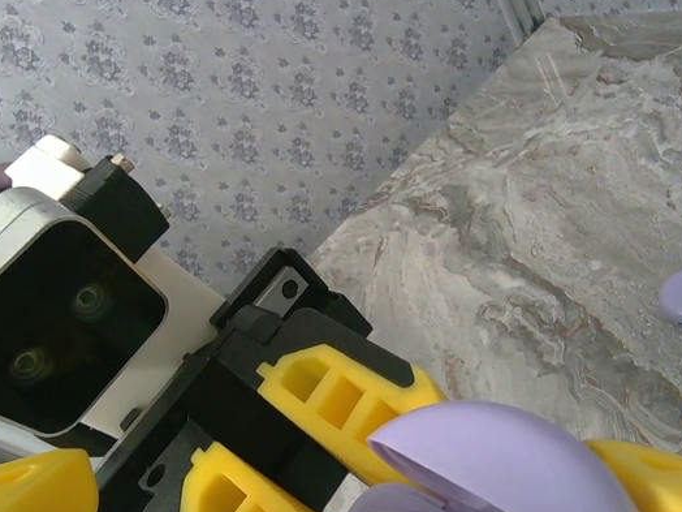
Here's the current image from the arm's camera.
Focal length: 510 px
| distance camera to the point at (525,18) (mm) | 817 |
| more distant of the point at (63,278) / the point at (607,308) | point at (607,308) |
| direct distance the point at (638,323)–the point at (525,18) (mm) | 600 |
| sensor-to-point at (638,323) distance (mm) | 398 |
